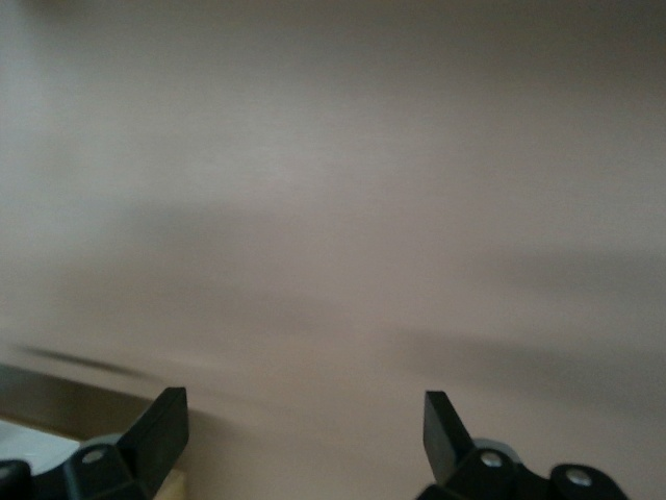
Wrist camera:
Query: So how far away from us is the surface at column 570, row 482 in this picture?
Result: The depth is 94 millimeters.
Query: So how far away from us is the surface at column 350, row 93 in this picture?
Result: The depth is 338 millimeters.
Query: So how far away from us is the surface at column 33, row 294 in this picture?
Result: The depth is 466 millimeters.
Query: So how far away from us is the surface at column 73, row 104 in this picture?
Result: The depth is 419 millimeters.
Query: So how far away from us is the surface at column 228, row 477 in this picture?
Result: The depth is 420 millimeters.
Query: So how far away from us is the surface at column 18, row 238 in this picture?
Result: The depth is 462 millimeters.
